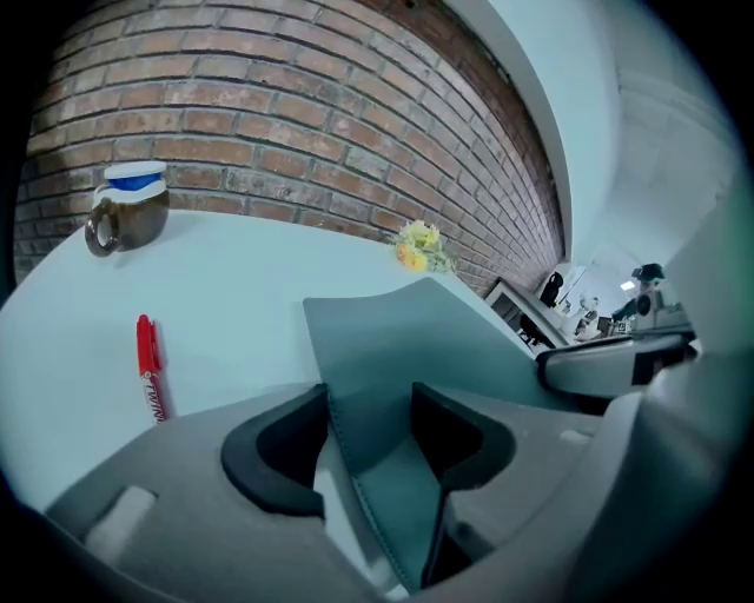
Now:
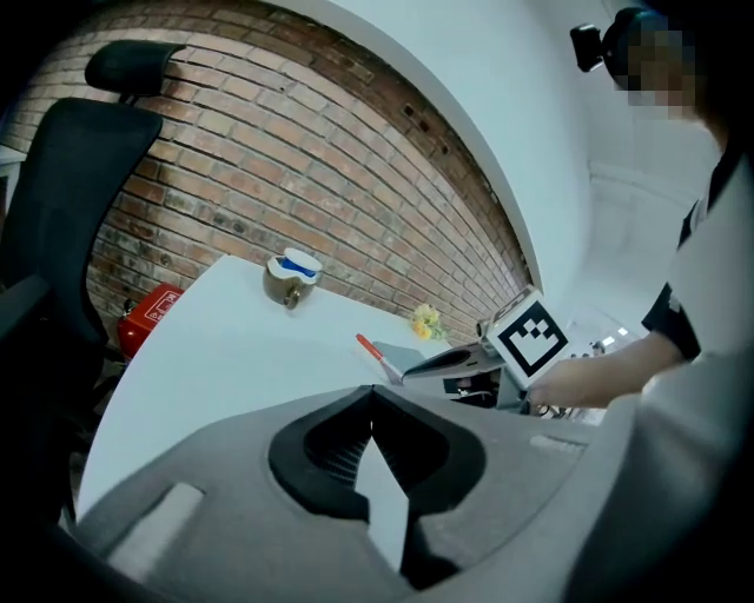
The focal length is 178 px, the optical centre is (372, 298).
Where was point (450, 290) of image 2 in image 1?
[457, 204]
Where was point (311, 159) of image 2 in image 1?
out of view
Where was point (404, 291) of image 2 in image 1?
[387, 207]
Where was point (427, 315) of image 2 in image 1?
[420, 234]
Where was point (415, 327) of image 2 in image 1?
[400, 255]
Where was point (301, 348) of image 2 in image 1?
[97, 321]
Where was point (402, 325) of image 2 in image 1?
[382, 255]
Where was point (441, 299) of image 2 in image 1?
[445, 218]
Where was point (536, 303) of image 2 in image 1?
moved
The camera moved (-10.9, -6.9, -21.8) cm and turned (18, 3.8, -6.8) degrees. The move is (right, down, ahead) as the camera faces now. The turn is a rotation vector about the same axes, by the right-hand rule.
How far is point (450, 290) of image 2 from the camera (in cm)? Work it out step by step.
Same point in image 1: (457, 204)
Lens distortion: too large to triangulate
Depth ≈ 87.8 cm
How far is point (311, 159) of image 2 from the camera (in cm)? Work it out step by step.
Same point in image 1: out of view, so can't triangulate
Depth ≈ 40.8 cm
